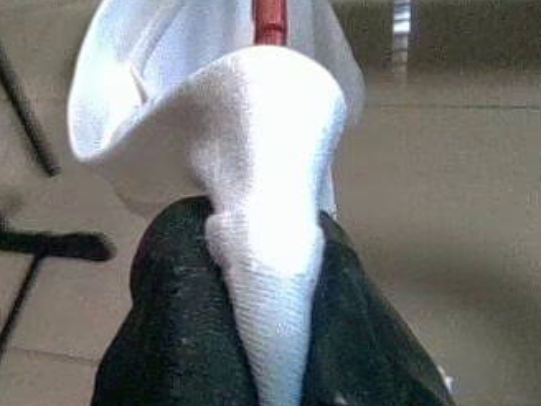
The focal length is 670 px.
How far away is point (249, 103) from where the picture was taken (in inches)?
3.13

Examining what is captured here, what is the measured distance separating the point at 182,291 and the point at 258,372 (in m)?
0.011

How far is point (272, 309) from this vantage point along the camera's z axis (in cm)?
6.5

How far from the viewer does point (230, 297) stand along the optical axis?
66mm

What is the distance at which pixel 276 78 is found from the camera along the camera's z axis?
80 mm

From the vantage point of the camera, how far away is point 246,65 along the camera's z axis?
0.082 meters

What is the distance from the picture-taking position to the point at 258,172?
0.075 metres

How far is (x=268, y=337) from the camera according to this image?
6.3 centimetres

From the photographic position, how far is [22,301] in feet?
3.422

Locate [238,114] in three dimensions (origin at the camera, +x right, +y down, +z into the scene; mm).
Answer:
(-4, -10, 79)

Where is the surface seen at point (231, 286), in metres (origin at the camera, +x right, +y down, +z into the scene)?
(-0.004, 0.008, 0.067)

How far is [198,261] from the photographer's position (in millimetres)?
69

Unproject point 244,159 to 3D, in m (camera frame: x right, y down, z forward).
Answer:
(-0.003, -0.005, 0.076)
